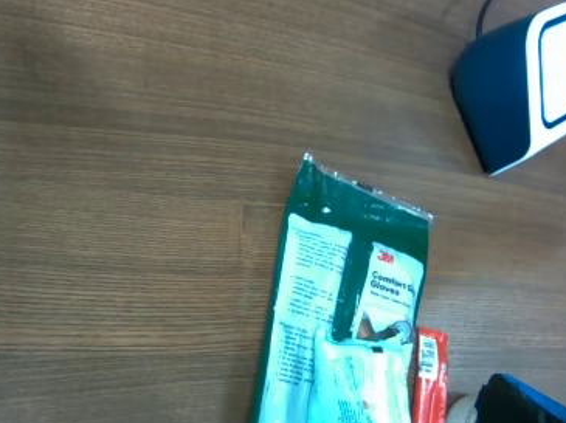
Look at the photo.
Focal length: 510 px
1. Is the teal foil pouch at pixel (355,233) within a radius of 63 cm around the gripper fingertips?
yep
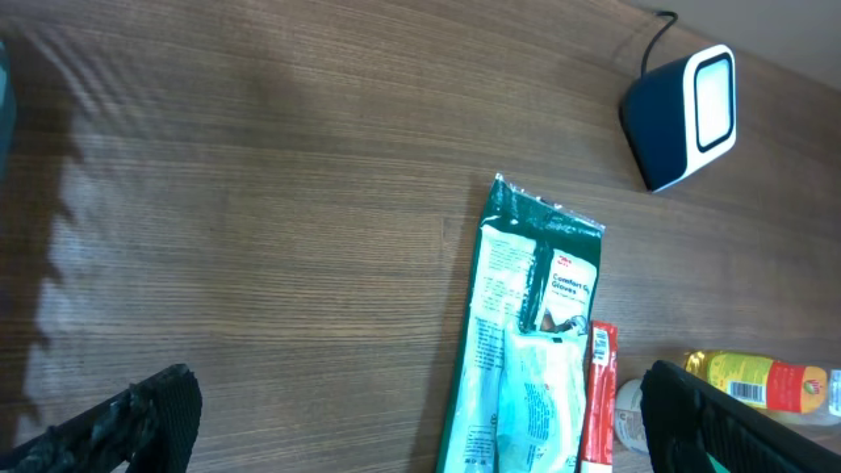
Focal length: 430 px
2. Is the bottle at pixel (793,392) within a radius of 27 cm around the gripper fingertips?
nope
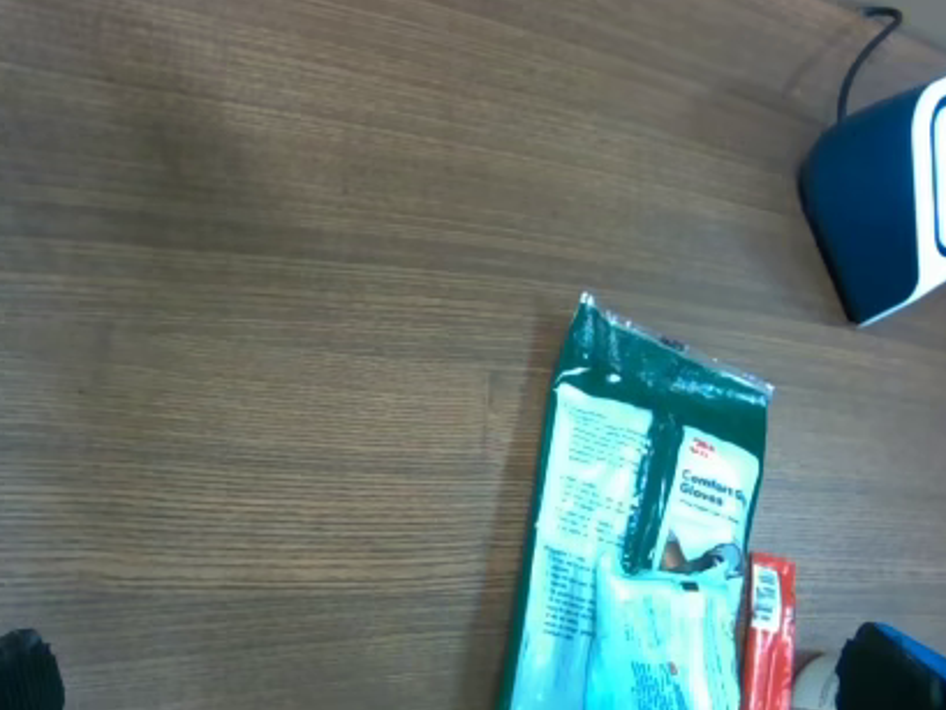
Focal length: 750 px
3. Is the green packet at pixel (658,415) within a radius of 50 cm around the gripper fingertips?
yep
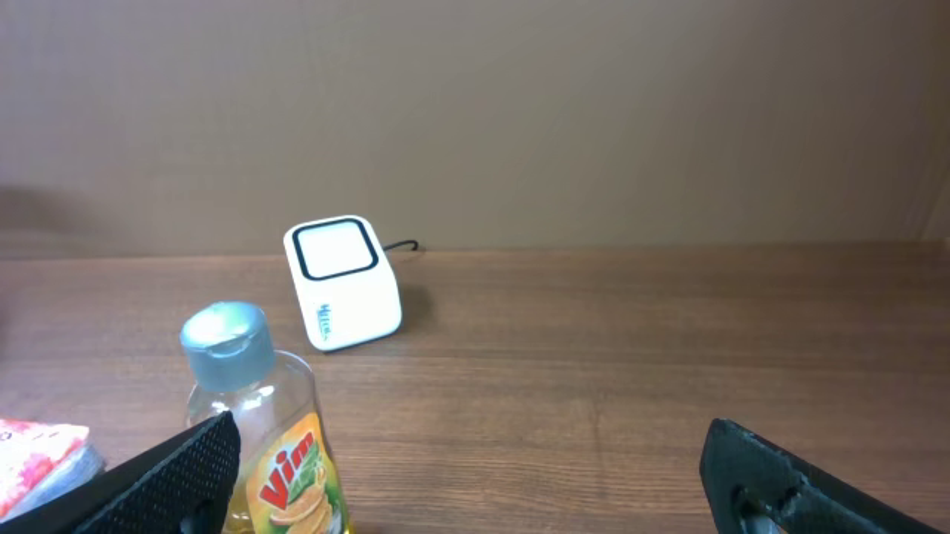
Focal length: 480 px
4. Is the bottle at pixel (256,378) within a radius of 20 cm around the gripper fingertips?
yep
